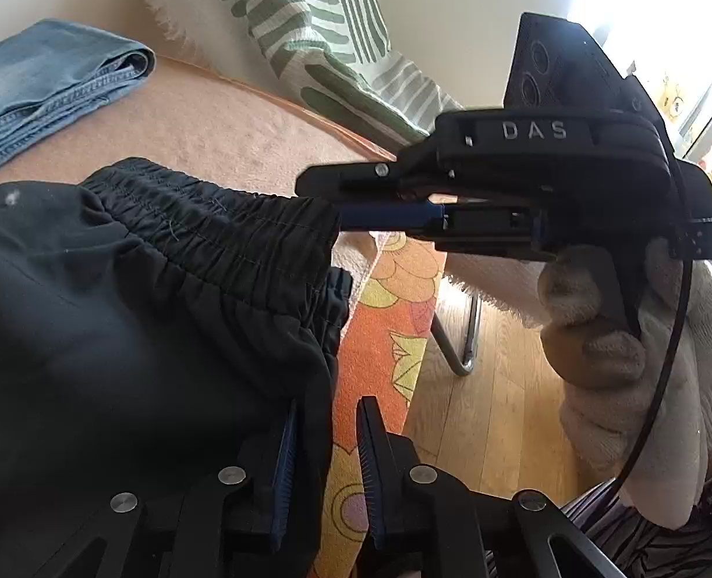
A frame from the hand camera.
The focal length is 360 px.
- Point to the black pants, then give the depth in cm.
- (73, 306), 10.0 cm
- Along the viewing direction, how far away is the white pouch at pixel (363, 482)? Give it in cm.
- No white pouch in view, so I can't say.
- What is the true 3D distance from point (41, 269) to point (610, 291)? Give it in cm.
- Measured in 3D, the distance from point (41, 269) to point (610, 291) is 22.1 cm.
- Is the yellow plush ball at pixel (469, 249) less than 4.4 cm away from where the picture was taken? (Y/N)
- This image doesn't seem to have a yellow plush ball in it.
